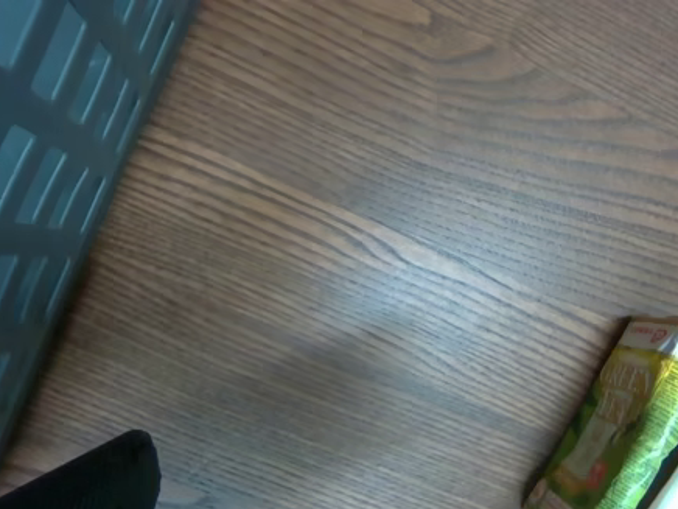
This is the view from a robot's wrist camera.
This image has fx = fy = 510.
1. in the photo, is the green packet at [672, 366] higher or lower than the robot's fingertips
higher
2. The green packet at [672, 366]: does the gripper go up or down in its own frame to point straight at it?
down
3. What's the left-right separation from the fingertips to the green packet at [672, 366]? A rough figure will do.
13 centimeters right
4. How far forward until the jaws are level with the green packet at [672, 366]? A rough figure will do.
approx. 13 centimeters
